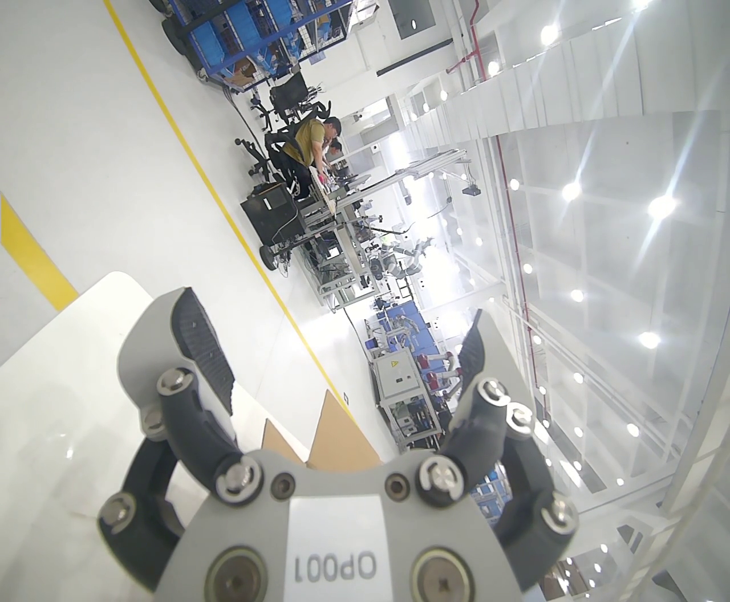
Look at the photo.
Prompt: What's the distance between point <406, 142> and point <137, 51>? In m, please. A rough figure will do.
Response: About 5.7 metres

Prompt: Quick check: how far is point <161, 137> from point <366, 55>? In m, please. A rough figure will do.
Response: About 5.1 metres

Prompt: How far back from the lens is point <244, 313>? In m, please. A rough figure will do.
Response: About 1.9 metres

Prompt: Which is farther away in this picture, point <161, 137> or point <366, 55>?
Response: Point <366, 55>

